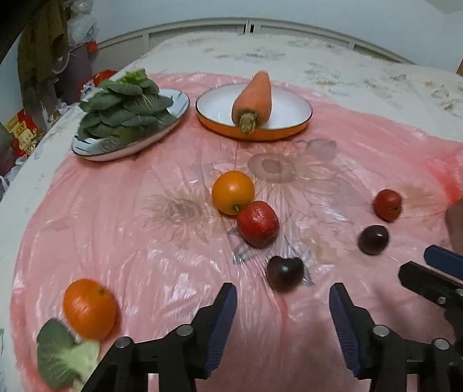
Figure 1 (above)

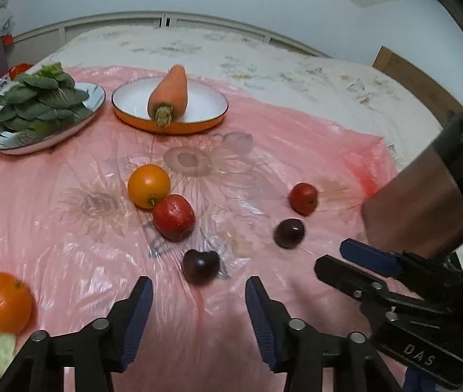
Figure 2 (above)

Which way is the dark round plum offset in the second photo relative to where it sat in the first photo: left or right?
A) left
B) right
A
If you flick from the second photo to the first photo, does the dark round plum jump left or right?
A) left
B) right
B
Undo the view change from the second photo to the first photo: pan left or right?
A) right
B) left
A
